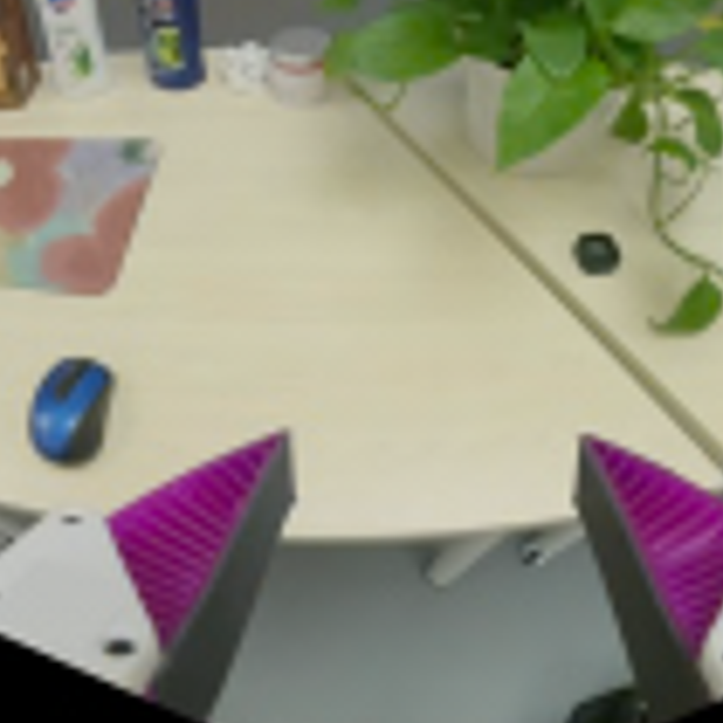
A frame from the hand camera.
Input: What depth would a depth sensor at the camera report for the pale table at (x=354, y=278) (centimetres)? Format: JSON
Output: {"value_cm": 52.7}
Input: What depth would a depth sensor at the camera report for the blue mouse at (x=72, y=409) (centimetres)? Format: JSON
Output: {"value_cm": 41.2}
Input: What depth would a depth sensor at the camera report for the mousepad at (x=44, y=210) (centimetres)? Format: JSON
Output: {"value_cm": 54.7}
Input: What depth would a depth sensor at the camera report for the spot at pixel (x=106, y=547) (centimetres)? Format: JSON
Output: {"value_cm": 10.3}
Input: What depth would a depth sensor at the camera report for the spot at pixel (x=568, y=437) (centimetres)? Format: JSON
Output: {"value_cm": 45.6}
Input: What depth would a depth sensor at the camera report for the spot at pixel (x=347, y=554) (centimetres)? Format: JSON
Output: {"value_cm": 114.1}
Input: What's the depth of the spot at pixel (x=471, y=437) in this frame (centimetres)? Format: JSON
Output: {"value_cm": 45.6}
